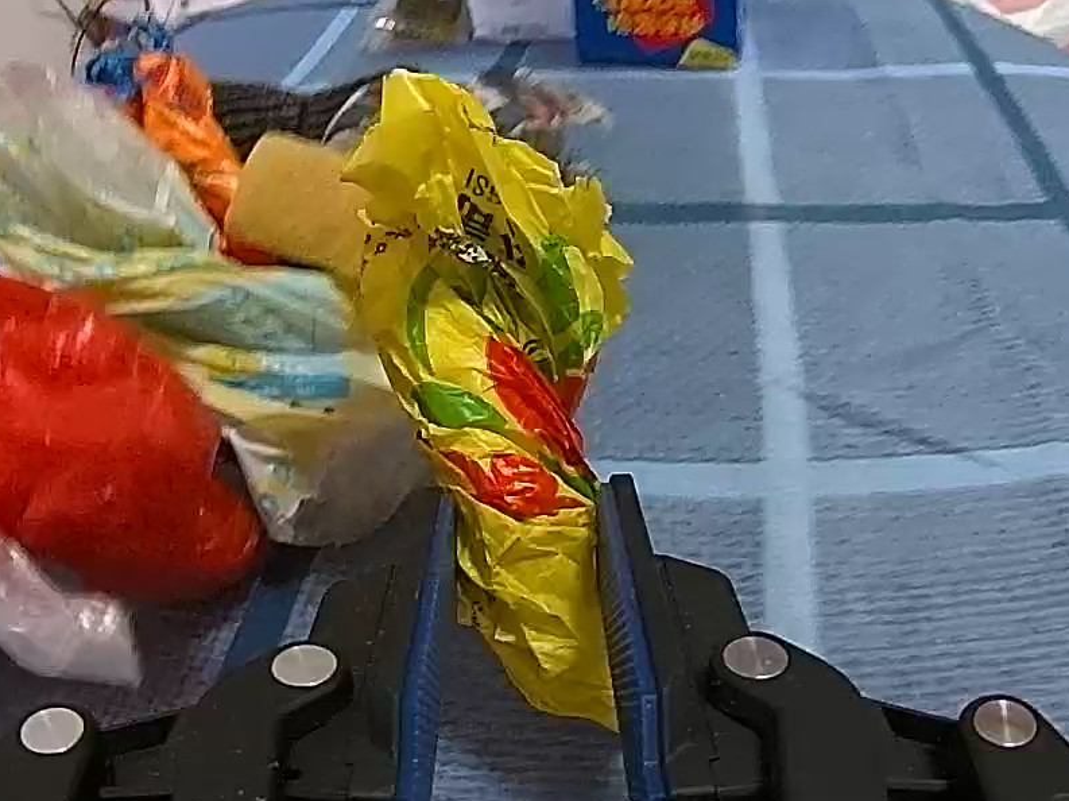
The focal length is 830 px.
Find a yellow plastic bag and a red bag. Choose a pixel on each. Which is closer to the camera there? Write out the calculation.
Yellow plastic bag: pixel (492, 275), depth ≈ 13.0 cm
Red bag: pixel (35, 397), depth ≈ 10.8 cm
Compare the depths: 10.8 < 13.0
Closer to the camera: red bag
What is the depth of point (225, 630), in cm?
15.9
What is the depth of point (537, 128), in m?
0.251
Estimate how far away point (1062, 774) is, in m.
0.052
